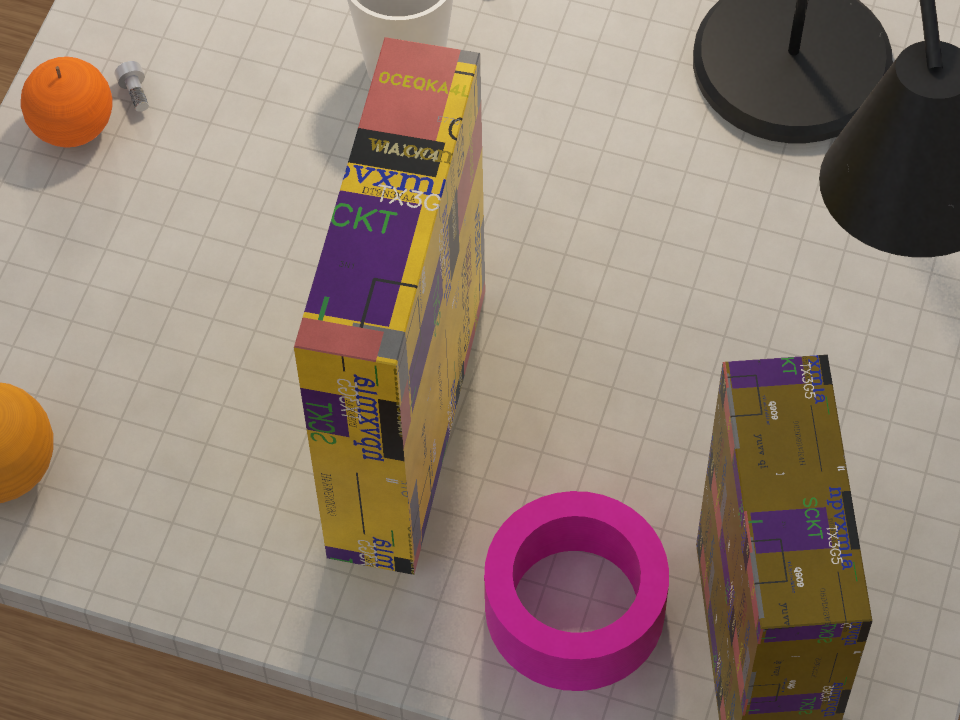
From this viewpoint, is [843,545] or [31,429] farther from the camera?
[31,429]

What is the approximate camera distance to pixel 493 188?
1642 millimetres

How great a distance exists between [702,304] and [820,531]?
0.358 meters

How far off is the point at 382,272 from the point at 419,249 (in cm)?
2.4

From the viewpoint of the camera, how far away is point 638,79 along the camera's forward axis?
66.36 inches

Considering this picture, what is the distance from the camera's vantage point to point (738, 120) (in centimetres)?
165.1

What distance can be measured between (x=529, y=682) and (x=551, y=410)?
7.35 inches

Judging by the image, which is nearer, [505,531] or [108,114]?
[505,531]

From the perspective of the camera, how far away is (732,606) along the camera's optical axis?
1344 millimetres

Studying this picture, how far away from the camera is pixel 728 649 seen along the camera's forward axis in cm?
137.6

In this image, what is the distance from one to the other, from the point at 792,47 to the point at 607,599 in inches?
16.62

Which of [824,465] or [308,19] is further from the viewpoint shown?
[308,19]

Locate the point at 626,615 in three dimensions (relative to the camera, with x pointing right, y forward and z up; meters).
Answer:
(0.086, 1.431, -0.150)

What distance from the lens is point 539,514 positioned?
1465mm

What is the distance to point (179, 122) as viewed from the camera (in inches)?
65.84

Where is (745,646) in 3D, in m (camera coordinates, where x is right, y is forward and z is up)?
(0.141, 1.299, -0.152)

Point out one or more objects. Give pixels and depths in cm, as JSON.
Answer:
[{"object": "box", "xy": [780, 546], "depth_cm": 125.5}]

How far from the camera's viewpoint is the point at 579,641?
1423 millimetres
